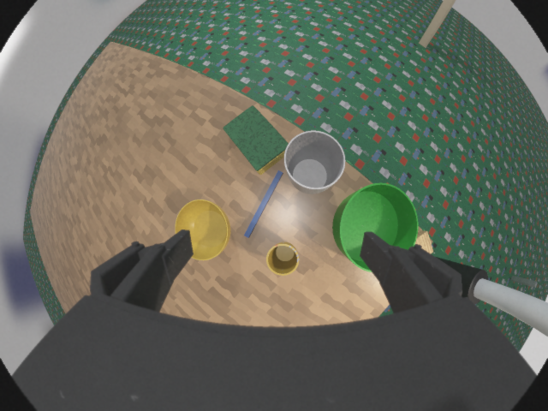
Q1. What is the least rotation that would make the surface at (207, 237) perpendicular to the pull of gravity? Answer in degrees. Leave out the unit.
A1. 0

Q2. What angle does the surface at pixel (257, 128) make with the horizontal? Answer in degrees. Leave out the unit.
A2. 0

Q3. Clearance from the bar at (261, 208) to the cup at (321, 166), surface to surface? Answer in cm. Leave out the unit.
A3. 1.4

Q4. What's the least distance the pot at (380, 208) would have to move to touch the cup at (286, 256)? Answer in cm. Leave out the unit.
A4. 6.2

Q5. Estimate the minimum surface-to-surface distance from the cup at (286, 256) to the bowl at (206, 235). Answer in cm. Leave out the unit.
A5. 6.9

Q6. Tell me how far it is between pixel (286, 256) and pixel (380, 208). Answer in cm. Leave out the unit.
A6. 18.4

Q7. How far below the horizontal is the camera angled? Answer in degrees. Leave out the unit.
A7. 83

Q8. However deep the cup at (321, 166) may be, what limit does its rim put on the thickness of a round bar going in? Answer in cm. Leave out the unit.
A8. 7.2

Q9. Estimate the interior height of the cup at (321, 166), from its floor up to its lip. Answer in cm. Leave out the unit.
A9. 9.7

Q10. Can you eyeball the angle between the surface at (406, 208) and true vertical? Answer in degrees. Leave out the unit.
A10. 1

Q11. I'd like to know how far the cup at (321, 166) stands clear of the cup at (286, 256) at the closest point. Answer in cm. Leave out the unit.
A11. 7.6

